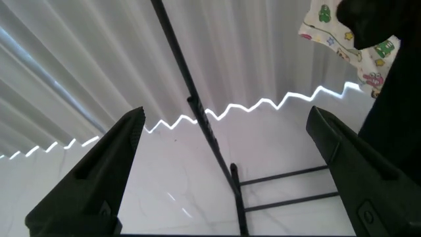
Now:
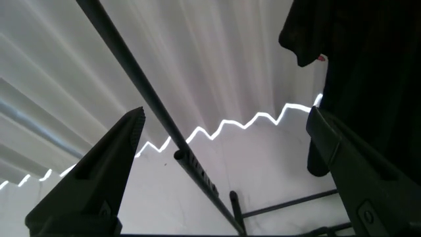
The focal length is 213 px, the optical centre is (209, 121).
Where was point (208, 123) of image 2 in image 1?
[217, 106]
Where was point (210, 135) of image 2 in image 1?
[217, 116]
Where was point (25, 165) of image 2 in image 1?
[55, 132]
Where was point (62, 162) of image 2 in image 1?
[85, 133]
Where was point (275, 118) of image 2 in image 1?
[277, 104]
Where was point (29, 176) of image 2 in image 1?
[57, 143]
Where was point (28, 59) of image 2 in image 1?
[71, 35]
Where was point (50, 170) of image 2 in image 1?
[75, 139]
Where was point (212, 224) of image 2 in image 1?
[213, 189]
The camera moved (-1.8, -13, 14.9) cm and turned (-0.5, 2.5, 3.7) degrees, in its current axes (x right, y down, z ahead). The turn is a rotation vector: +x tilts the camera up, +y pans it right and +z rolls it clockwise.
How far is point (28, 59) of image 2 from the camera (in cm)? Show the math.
In image 1: (71, 35)
Lens distortion: too large to triangulate
Depth ~ 81.8 cm
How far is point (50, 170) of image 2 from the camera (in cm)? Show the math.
In image 1: (75, 139)
Lens distortion: small
With the camera's turn undone = (75, 139) rotated by (0.5, -2.5, -3.7) degrees = (63, 147)
Shift in y = 147 - 170 = -23 px
Pixels from centre = 147 - 121 = 26 px
Depth = (focal length * move down - pixels from centre * move ahead) / shift = (213 * (-13) - 26 * 14.9) / (-23) = (-2769 - 387.4) / (-23) = -3156.4 / (-23) = 137.2 cm
